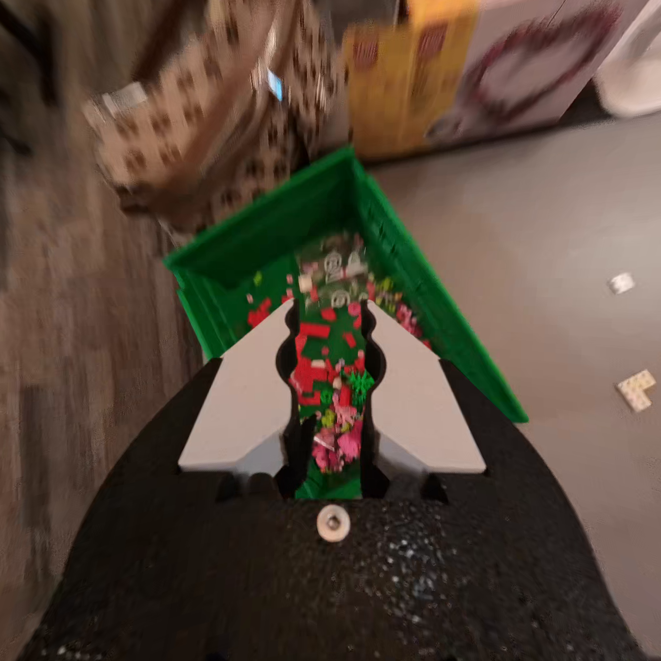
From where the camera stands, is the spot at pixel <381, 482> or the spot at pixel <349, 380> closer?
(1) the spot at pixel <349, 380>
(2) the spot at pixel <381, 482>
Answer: 2
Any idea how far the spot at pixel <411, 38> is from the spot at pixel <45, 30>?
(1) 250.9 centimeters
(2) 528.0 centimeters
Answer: 1
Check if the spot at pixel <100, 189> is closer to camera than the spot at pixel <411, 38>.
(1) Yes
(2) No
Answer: 2
